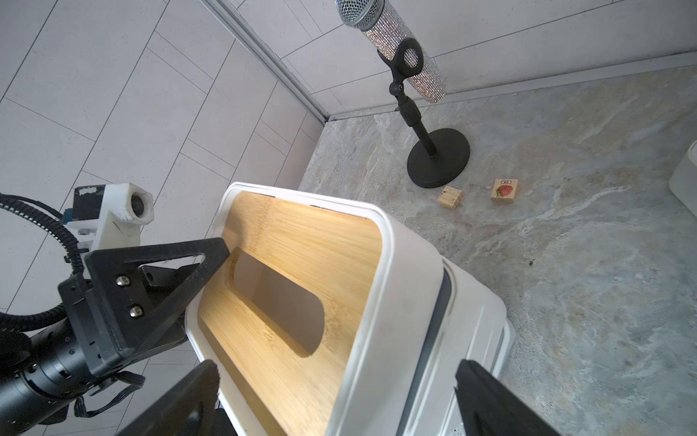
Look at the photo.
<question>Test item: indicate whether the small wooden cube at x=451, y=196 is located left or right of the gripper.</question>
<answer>right</answer>
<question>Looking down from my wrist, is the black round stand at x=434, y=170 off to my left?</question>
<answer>no</answer>
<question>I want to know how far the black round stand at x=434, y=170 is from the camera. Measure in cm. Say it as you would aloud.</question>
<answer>forty-six centimetres</answer>
